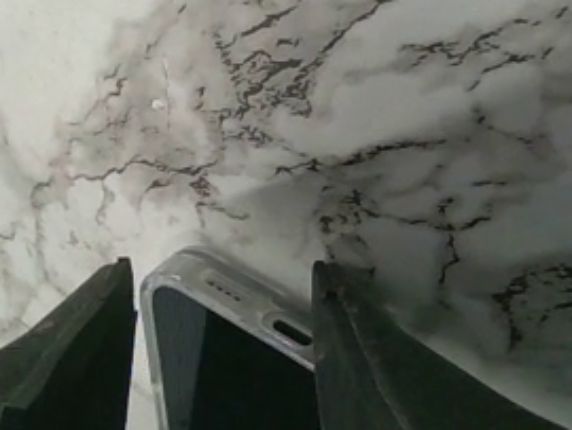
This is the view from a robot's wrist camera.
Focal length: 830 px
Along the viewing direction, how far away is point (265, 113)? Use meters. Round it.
0.14 meters
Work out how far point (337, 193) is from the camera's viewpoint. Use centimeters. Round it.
14 centimeters
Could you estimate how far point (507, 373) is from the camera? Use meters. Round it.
0.14 meters
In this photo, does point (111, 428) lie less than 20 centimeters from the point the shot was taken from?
Yes
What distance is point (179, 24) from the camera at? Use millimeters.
139 millimeters
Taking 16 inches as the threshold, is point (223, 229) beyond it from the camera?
No
